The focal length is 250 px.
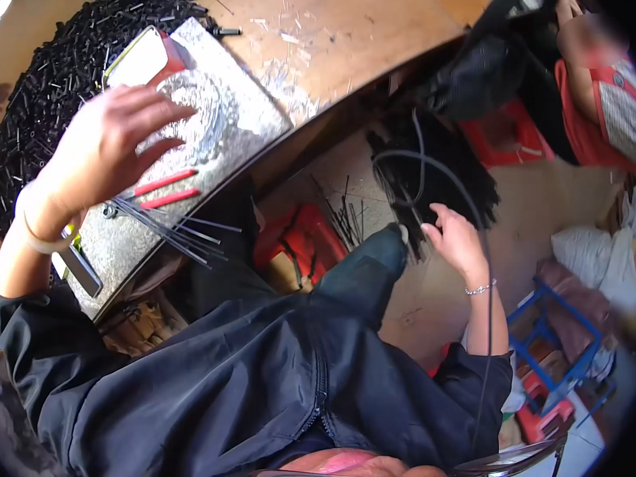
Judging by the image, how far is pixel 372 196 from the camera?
1.053 metres

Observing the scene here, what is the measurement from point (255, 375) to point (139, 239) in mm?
283

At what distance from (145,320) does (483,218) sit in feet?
6.493

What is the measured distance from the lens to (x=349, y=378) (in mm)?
222

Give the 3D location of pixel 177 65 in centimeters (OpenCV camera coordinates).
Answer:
(-18.1, -23.1, 22.3)

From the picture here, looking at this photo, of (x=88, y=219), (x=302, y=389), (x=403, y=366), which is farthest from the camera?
(x=88, y=219)

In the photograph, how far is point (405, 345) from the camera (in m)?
1.317

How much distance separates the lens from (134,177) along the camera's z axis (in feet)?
0.440

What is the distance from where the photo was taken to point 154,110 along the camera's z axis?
0.117m

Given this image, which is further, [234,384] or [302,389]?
[302,389]

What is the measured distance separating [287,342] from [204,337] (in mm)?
89

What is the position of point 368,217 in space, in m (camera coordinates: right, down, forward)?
(0.230, -0.095, 1.086)

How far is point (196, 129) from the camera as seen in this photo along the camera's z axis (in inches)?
10.07

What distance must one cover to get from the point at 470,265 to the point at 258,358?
0.316 metres

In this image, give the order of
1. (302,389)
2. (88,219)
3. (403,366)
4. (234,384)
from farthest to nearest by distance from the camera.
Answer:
1. (88,219)
2. (403,366)
3. (302,389)
4. (234,384)

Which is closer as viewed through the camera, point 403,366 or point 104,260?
point 403,366

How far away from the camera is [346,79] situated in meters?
0.264

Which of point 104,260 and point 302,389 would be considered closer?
point 302,389

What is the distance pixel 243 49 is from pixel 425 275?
1.220 metres

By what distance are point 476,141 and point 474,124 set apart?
0.301 feet

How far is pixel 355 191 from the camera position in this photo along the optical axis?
3.451ft

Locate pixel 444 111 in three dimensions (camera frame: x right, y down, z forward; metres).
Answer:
(0.198, -0.191, 0.302)

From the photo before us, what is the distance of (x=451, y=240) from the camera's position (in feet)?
1.123
